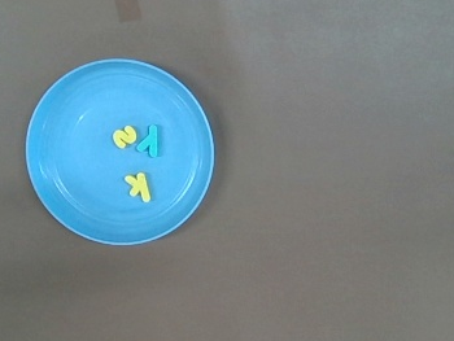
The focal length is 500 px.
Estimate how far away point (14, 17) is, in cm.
52.6
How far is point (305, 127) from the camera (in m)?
0.55
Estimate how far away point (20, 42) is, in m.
0.53
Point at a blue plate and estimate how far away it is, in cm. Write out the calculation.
Position in the image: (78, 167)
Edge pixels: (26, 152), (213, 152)
Apparent size = 213 - 26 = 187 px
Real size ≈ 19.7 cm
Depth = focal length · real size / apparent size = 500 · 19.7 / 187 = 52.7 cm
